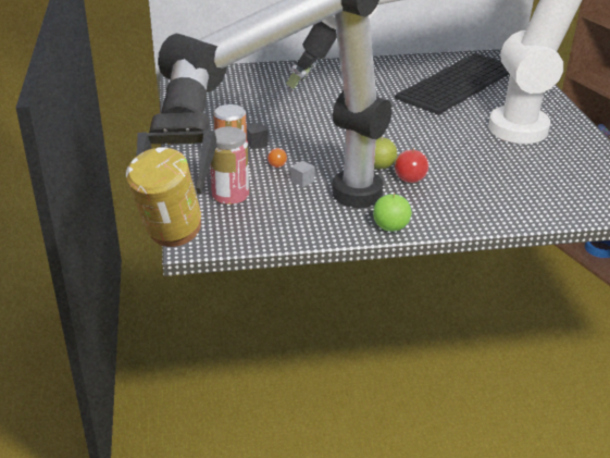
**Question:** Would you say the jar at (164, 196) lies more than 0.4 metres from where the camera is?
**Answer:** yes

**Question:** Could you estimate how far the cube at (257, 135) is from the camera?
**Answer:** 1.74 metres

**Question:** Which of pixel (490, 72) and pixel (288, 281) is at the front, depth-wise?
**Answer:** pixel (490, 72)

